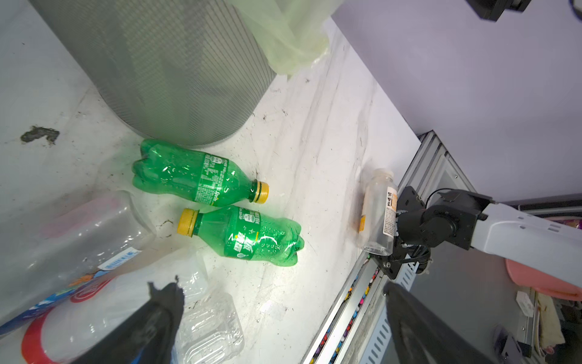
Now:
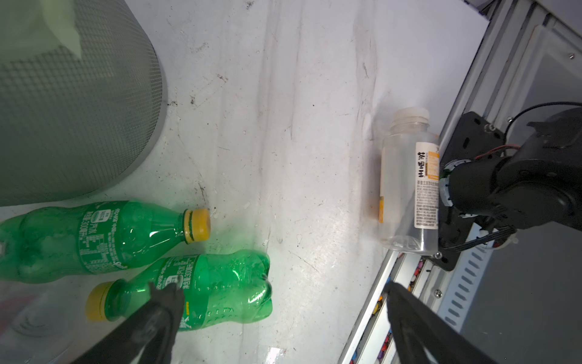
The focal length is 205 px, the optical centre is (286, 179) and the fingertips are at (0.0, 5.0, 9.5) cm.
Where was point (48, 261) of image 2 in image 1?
[177, 174]
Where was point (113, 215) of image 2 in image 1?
[224, 162]
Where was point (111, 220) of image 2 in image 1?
[223, 164]
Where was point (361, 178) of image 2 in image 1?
[351, 203]
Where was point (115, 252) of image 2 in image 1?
[221, 185]
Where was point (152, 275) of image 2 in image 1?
[230, 211]
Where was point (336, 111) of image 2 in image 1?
[343, 158]
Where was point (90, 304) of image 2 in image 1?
[182, 218]
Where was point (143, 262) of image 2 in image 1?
[222, 202]
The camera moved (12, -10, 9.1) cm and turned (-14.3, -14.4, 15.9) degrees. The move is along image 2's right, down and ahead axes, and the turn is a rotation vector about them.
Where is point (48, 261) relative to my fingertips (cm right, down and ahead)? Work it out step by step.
Match in image 1: (177, 174)
Lens distortion: small
Corrected for the turn = (177, 174) rotated by (14.3, 14.4, -15.9) degrees = (230, 146)
Parallax in x = 230 - 48 = 182 px
Pixels from centre = 230 - 286 = -56 px
Depth = (focal length × move right - pixels from centre × move ahead) / parallax = (205 × 12 - (-56) × 9.1) / 182 = (2460 - (-509.6)) / 182 = 2969.6 / 182 = 16.3 cm
Right of the camera ≈ -19.1 cm
Down from the camera ≈ 6.2 cm
Offset = (right, down, depth) - fingertips = (-19.1, 6.2, 16.3) - (0.0, 5.0, 9.5) = (-19.1, 1.2, 6.8) cm
If I closed now, would that point be between the fingertips? no
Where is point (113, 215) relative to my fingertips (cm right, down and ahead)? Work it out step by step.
Match in image 1: (224, 162)
Lens distortion: small
Corrected for the turn = (224, 162) rotated by (14.3, 14.4, -15.9) degrees = (266, 122)
Parallax in x = 266 - 113 = 153 px
Pixels from centre = 266 - 286 = -20 px
Depth = (focal length × move right - pixels from centre × move ahead) / parallax = (205 × 12 - (-20) × 9.1) / 153 = (2460 - (-182)) / 153 = 2642 / 153 = 17.3 cm
Right of the camera = (x - centre x) × depth / focal length = (113 - 286) × 17.3 / 205 = -14.6 cm
Down from the camera = (y - centre y) × depth / focal length = (215 - 179) × 17.3 / 205 = 3.0 cm
Offset = (right, down, depth) - fingertips = (-14.6, 3.0, 17.3) - (0.0, 5.0, 9.5) = (-14.6, -2.0, 7.8) cm
If I closed now, would that point be between the fingertips? no
